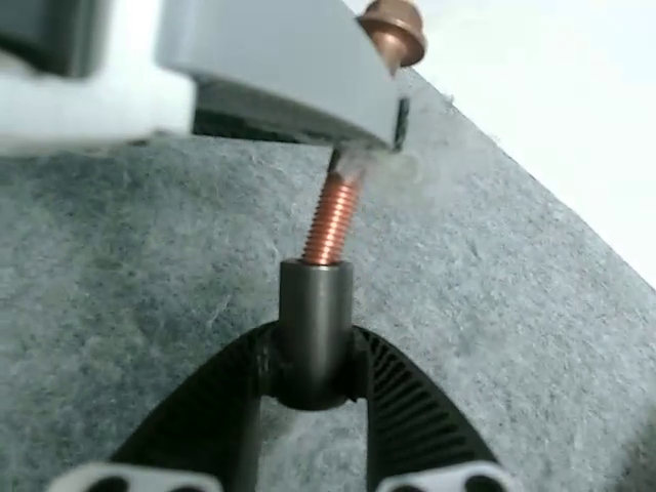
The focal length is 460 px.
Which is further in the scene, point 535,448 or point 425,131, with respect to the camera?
point 425,131

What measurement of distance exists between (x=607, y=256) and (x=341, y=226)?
0.383 m

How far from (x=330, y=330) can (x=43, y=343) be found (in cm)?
12.4

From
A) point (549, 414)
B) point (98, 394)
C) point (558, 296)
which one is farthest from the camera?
point (558, 296)

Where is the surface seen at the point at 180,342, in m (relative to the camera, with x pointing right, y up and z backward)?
(-0.067, -0.041, -0.195)

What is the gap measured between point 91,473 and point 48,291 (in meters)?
0.140

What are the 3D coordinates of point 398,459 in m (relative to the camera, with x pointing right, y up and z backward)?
(0.010, -0.038, -0.083)

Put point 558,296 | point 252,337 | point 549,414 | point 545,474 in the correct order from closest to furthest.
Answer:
point 252,337, point 545,474, point 549,414, point 558,296

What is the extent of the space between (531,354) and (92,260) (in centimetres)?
25.0

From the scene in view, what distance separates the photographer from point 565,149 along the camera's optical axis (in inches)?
16.96

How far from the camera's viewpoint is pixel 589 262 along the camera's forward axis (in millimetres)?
395

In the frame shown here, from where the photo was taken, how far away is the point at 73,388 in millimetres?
167

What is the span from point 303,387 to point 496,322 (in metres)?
0.210

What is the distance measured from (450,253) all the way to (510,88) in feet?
0.718

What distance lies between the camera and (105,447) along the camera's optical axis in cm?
16.0

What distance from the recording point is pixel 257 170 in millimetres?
285

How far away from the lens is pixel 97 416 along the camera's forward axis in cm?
16.5

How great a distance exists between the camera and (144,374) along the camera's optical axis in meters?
0.181

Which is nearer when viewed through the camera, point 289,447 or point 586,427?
point 289,447

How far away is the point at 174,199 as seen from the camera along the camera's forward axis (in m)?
0.242

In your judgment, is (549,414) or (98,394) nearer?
(98,394)

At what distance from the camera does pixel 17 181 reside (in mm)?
210

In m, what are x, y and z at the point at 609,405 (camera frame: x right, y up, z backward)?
(0.169, -0.100, -0.291)
